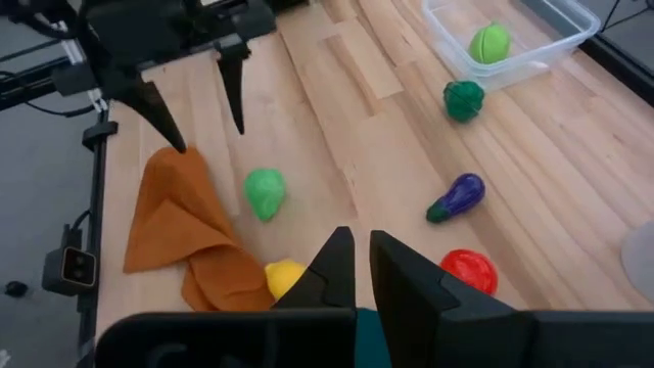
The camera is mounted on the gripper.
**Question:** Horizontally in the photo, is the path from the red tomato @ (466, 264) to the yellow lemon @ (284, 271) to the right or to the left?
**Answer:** Left.

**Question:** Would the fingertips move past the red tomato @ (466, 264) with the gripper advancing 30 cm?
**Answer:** Yes.

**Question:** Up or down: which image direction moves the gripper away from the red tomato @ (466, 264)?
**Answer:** Up.

